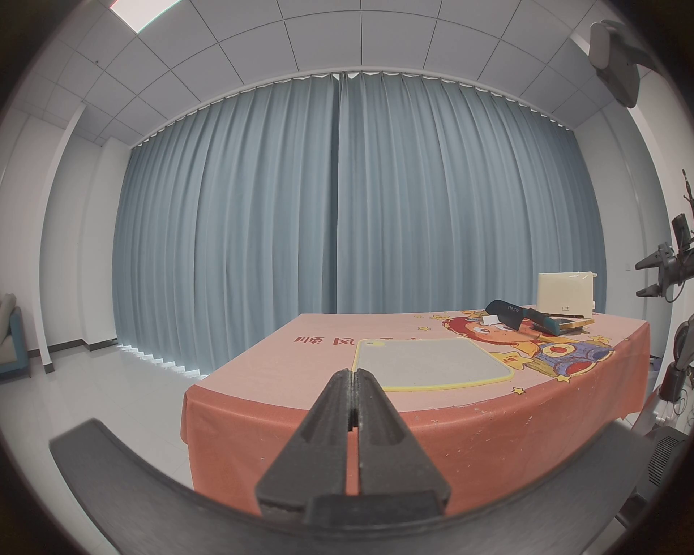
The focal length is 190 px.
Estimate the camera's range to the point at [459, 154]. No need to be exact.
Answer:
118 cm
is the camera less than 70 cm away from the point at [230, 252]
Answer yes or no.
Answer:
no
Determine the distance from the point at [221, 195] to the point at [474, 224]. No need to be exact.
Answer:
195 cm
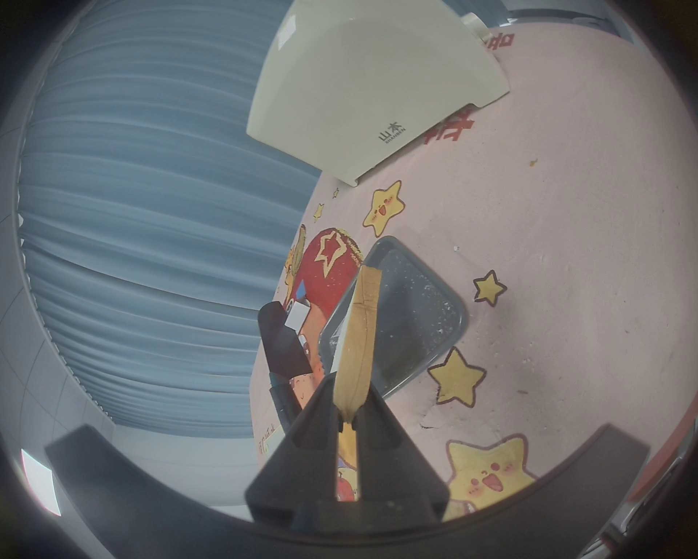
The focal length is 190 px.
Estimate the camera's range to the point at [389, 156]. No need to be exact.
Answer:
20 cm
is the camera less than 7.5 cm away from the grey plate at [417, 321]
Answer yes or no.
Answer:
no
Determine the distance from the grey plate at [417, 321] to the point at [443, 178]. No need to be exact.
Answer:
11 cm
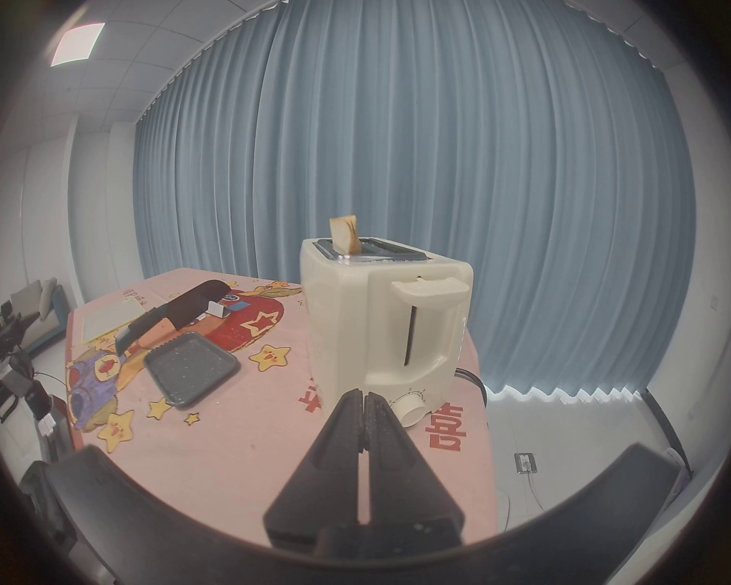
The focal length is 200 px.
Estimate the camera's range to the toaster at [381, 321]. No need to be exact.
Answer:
12 cm
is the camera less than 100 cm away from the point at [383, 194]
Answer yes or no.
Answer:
yes
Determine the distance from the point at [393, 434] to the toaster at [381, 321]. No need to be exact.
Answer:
7 cm
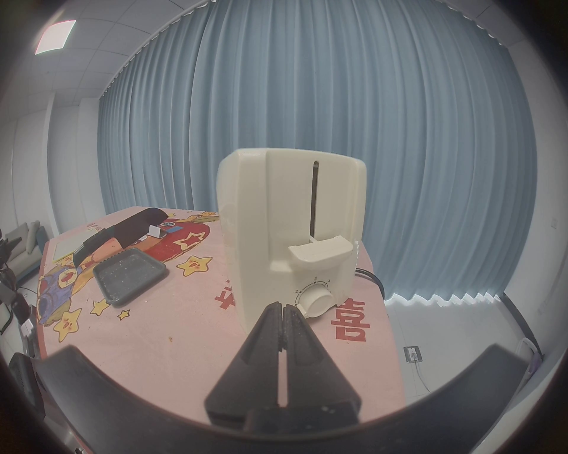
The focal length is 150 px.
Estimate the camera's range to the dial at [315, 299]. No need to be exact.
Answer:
12 cm
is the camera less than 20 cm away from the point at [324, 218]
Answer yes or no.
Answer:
yes
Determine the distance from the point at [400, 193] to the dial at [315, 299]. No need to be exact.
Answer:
97 cm
